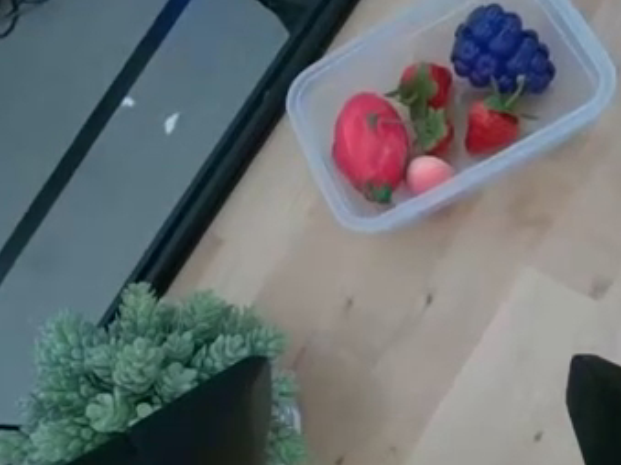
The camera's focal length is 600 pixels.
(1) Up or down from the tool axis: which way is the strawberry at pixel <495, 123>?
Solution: Up.
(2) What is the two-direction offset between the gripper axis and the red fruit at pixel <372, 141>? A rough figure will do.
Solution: Left 10 mm / up 15 mm.
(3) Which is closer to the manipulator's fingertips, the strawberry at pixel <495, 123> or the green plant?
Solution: The green plant.
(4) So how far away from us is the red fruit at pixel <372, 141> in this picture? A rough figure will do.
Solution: Around 350 mm.
